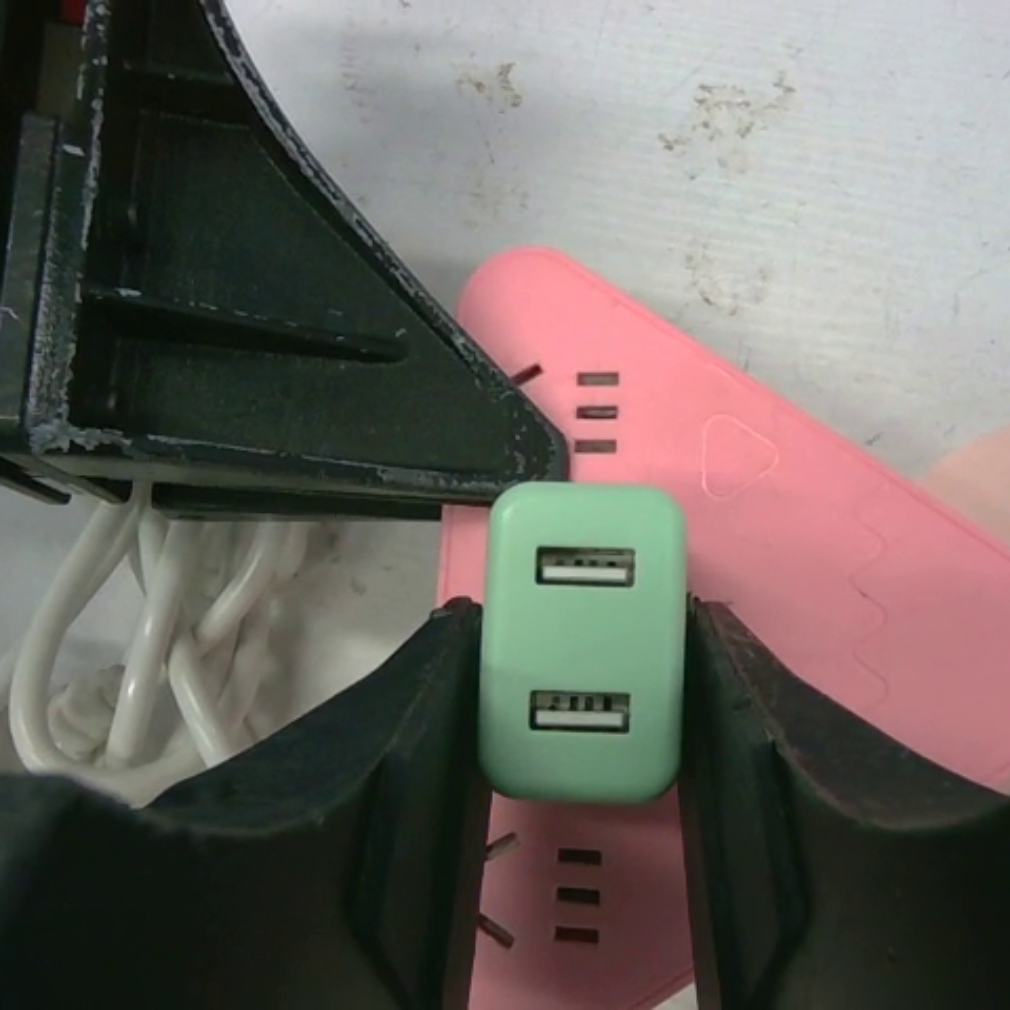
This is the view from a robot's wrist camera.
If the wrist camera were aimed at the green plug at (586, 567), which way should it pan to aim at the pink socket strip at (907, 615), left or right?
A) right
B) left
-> A
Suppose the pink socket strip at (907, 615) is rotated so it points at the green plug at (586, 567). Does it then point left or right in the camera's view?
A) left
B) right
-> A
